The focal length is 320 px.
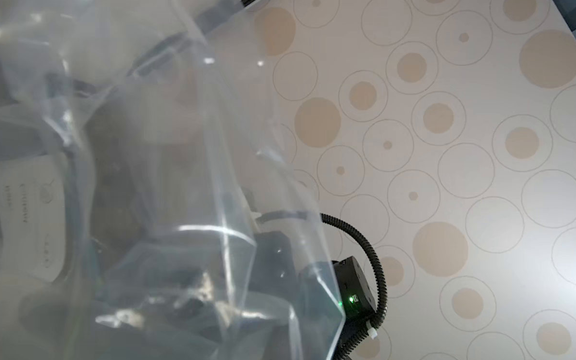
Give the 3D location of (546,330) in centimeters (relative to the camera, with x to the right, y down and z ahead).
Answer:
(50.0, 27.1, 63.8)

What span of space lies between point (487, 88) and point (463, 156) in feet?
0.45

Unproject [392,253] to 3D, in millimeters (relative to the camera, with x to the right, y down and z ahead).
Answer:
(223, 145, 701)

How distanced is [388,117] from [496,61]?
0.747ft

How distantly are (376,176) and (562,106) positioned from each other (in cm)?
36.7

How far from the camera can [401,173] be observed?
2.248 feet

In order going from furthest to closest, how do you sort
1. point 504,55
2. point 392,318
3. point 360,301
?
point 392,318
point 504,55
point 360,301

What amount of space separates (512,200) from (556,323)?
231 millimetres

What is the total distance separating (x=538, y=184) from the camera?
62.3 centimetres

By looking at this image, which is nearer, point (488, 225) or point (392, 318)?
point (488, 225)

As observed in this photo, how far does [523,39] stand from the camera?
1.998 feet

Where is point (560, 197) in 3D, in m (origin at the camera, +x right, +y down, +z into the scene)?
(0.522, 0.030, 0.615)

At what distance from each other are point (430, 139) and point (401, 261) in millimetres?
250

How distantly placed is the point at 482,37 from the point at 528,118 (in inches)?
6.85

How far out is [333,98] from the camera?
0.71 meters

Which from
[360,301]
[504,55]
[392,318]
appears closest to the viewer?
[360,301]

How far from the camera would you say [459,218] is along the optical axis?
66.3cm

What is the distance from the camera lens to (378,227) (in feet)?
2.31

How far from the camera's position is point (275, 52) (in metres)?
0.74

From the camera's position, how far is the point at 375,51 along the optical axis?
0.68 m

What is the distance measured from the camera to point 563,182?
2.008ft

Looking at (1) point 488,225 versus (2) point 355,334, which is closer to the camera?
(2) point 355,334

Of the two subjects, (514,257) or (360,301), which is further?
(514,257)
